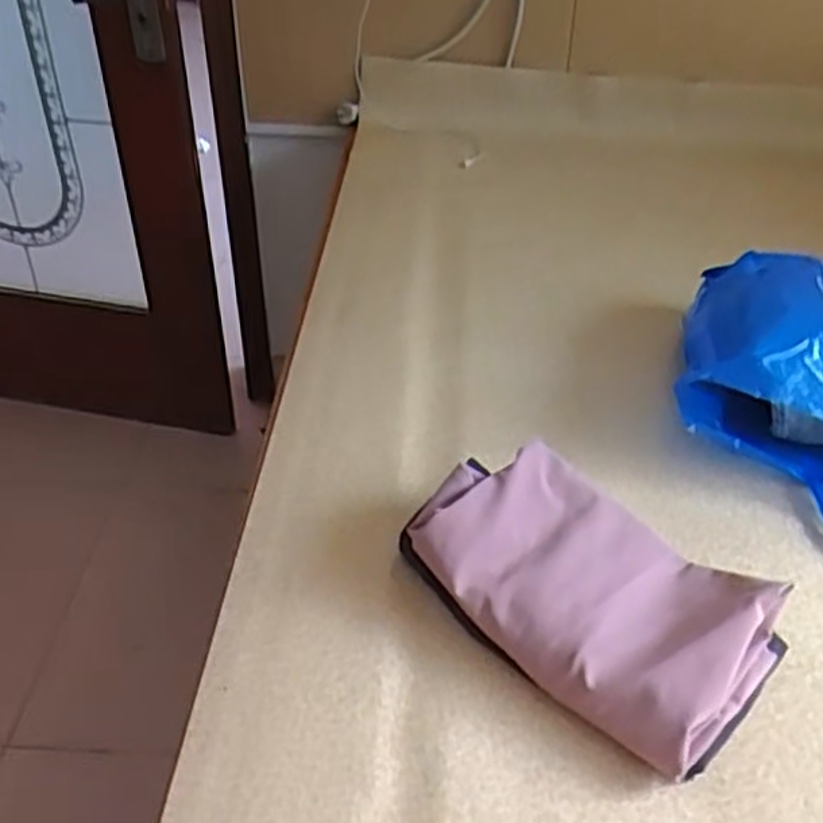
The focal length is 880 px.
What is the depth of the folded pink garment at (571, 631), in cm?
74.1
